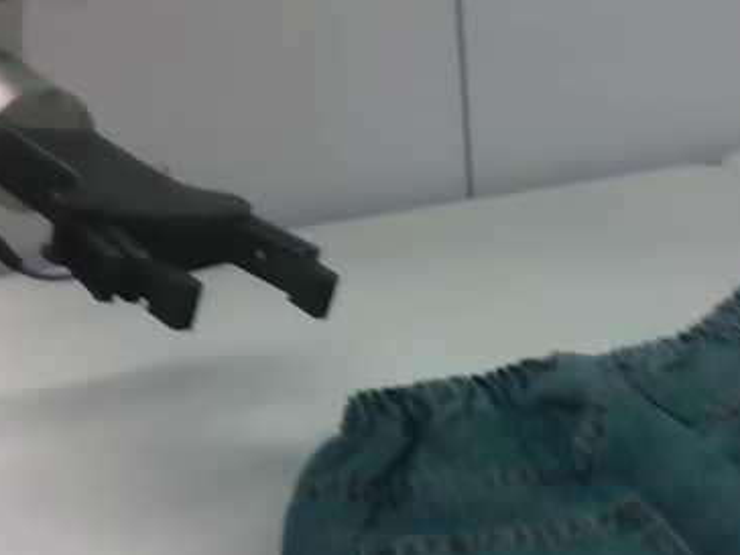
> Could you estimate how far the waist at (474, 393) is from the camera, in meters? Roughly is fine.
0.57
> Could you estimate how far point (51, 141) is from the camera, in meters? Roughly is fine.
0.49
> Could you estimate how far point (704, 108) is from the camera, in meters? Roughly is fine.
0.98
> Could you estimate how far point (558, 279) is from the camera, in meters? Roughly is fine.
0.76
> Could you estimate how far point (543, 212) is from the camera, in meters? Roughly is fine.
0.89
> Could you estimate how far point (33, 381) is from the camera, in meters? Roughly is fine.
0.68
